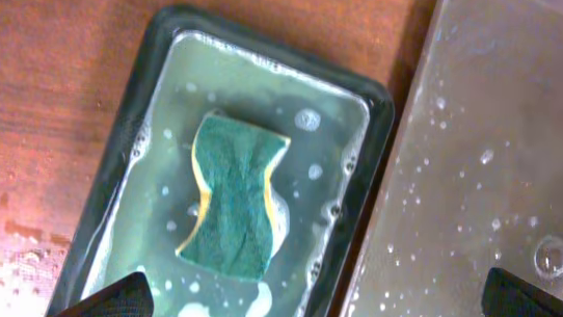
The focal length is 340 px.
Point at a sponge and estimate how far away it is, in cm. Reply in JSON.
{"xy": [239, 150], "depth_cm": 25.2}
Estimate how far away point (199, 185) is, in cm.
25.1
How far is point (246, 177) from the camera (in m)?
0.25
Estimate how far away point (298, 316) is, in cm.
29.4
